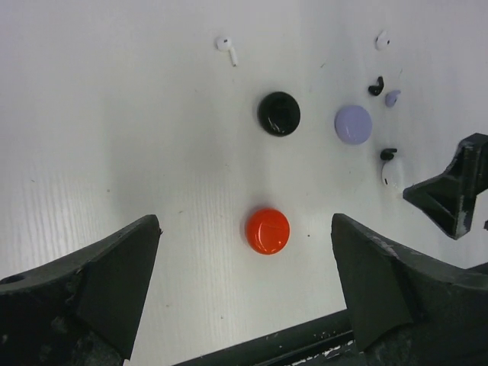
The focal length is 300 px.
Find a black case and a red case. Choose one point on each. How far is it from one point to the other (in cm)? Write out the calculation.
Black case: at (278, 113), depth ≈ 31.8 cm
Red case: at (267, 231), depth ≈ 30.7 cm
Offset across the image ≈ 12.4 cm
Depth offset = 31.8 − 30.7 = 1.1 cm
Total distance = √(offset across the image² + depth offset²) = √(12.4² + 1.1²) = 12.4 cm
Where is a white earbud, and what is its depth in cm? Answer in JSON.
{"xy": [226, 47], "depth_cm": 30.9}
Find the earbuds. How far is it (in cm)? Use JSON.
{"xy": [375, 88], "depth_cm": 38.9}
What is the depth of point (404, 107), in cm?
42.1
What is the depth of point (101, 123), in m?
0.264
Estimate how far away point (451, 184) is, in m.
0.273
